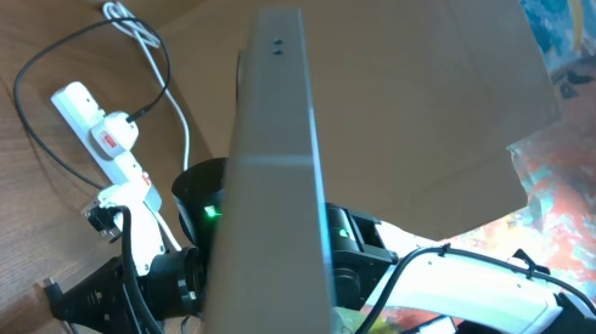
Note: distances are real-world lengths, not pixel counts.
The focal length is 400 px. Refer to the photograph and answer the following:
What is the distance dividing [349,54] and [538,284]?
0.689 metres

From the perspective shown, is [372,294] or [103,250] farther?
[103,250]

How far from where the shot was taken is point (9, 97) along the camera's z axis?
0.405 metres

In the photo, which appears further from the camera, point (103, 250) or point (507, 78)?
point (507, 78)

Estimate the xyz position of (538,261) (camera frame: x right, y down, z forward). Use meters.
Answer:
(1.421, 0.565, 2.421)

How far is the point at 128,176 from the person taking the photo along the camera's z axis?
521mm

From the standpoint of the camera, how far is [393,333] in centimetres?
248.4

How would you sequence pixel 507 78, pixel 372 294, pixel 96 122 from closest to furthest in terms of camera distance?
pixel 372 294
pixel 96 122
pixel 507 78

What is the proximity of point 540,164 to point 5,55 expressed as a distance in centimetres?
261.8

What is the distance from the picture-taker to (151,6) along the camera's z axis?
0.842 meters

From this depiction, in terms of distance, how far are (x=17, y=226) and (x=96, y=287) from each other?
11.1 cm

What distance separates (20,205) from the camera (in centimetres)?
35.8

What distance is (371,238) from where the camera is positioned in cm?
33.1

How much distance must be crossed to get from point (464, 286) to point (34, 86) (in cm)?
51.2

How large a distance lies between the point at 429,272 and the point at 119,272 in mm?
253

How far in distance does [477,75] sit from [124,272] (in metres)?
0.880

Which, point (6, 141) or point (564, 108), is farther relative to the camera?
point (564, 108)

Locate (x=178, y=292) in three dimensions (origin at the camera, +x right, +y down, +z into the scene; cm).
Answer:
(-9.6, 10.1, 30.7)

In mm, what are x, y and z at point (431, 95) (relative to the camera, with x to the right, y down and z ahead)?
(306, -166, 942)

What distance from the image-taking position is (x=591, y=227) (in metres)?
2.384

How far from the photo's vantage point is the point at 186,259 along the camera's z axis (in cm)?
31.7

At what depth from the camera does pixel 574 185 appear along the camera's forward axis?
2.379 metres

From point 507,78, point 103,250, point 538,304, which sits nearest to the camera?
point 538,304
